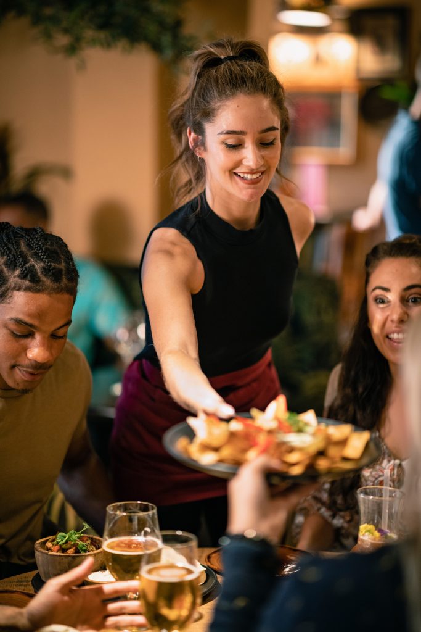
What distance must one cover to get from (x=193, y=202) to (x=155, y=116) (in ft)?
10.8

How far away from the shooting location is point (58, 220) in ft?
17.4

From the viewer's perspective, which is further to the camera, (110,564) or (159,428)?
(159,428)

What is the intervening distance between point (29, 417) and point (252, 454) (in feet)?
2.80

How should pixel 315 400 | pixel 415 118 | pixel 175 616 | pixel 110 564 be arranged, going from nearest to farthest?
pixel 175 616 → pixel 110 564 → pixel 415 118 → pixel 315 400

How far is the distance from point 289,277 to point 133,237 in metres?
3.22

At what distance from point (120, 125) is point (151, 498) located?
3555mm

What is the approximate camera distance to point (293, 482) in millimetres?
1205

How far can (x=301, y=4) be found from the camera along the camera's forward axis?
17.9ft

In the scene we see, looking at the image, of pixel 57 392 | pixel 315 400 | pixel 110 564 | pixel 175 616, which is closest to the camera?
pixel 175 616

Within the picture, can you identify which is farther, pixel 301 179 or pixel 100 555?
pixel 301 179

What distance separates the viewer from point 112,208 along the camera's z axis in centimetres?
526

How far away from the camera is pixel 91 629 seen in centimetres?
134

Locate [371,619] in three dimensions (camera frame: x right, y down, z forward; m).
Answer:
(0.18, 0.34, 0.93)

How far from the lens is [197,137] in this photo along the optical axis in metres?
1.96

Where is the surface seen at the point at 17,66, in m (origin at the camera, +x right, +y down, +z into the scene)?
(-1.23, -1.58, 5.25)

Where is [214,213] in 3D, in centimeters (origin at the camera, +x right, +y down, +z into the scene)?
(1, -25, 200)

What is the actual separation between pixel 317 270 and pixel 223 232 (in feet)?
10.8

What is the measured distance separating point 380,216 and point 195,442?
10.7ft

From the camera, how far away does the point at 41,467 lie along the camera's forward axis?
188cm

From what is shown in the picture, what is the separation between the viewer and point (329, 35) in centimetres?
643

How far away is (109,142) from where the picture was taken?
5199mm

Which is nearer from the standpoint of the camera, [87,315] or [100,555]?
[100,555]
